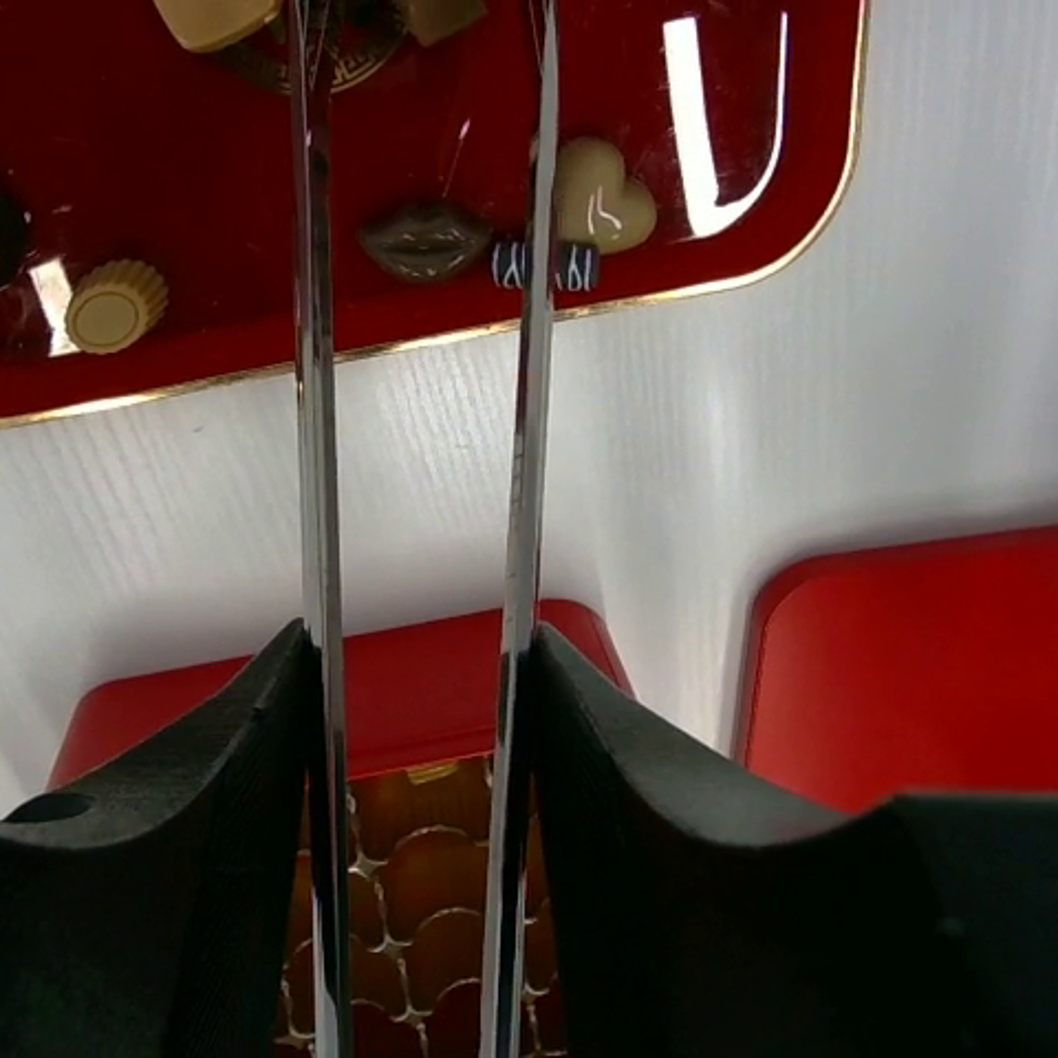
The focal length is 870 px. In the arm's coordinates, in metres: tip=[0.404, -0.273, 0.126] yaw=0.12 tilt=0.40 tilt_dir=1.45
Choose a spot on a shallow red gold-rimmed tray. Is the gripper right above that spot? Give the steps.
Shallow red gold-rimmed tray: pixel (219, 221)
Where the gripper would land: (384, 417)
Gap right in the picture ≈ -0.039 m
Gap up in the picture ≈ 0.054 m
Picture right, in the arm's axes = (cos(yaw), sin(yaw)) = (cos(0.12), sin(0.12)) = (0.993, 0.120)
Picture up, in the arm's axes = (-sin(yaw), cos(yaw)) = (-0.120, 0.993)
Move = gap right × picture right + gap up × picture up = -0.039 × (0.993, 0.120) + 0.054 × (-0.120, 0.993) = (-0.045, 0.049) m
Goal = tip + move = (0.404, -0.273) + (-0.045, 0.049) = (0.359, -0.224) m
Distance to move = √((-0.045)² + 0.049²) = 0.067 m
Lined up (within 0.02 m)? 0.067 ≥ 0.02, so no
